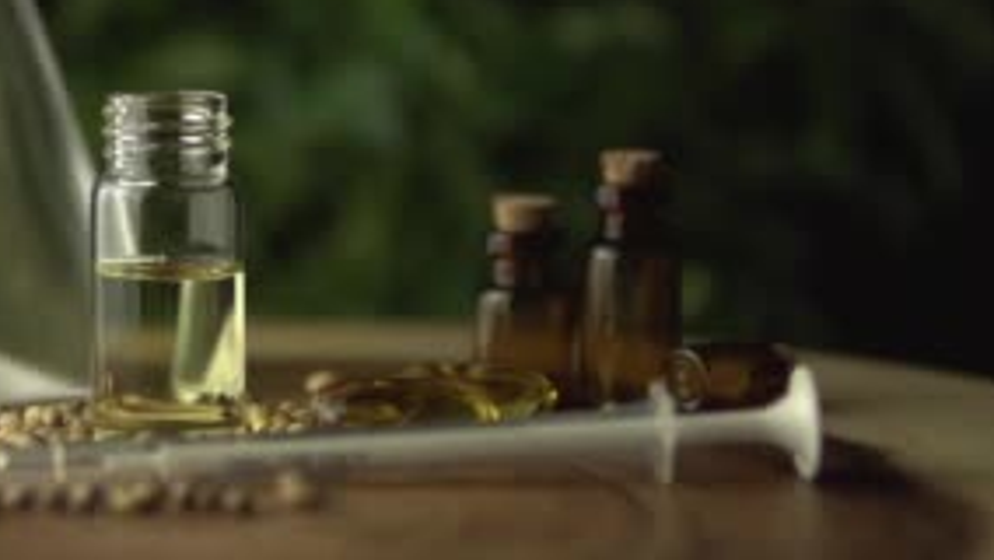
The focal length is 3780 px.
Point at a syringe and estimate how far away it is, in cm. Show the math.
Position in the image: (467, 442)
Edge pixels: (5, 470), (817, 421)
Span in the image = √((817 − 5)² + (470 − 421)²) = 813 px
Real span ≈ 10.4 cm
Depth = focal length × real span / span in the image = 3780 × 10.4 / 813 = 48.4 cm
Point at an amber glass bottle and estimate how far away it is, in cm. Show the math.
Position in the image: (628, 281)
Edge pixels: (621, 400), (638, 152)
Span in the image = √((638 − 621)² + (400 − 152)²) = 249 px
Real span ≈ 3.6 cm
Depth = focal length × real span / span in the image = 3780 × 3.6 / 249 = 54.7 cm
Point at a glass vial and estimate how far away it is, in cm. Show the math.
Position in the image: (166, 267)
Edge pixels: (166, 92), (166, 428)
Span in the image = 428 − 92 = 336 px
Real span ≈ 4.7 cm
Depth = focal length × real span / span in the image = 3780 × 4.7 / 336 = 52.9 cm
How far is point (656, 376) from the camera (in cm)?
54.4
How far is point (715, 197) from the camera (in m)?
0.96
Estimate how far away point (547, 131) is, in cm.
91.2
